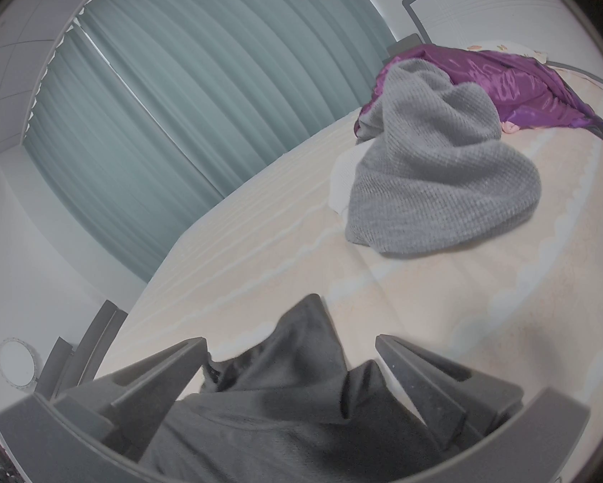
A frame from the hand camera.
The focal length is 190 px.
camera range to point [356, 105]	44 inches.
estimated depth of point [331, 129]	30 inches.
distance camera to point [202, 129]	42 inches.
